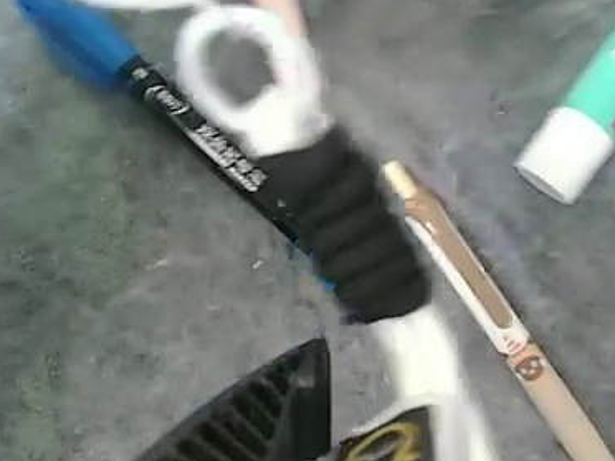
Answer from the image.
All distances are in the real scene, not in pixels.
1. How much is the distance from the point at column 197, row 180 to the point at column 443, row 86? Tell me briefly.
Approximately 81 millimetres.
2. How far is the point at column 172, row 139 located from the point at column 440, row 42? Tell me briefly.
88 millimetres or so.
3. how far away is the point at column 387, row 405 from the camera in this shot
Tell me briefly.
Roughly 230 millimetres from the viewpoint.
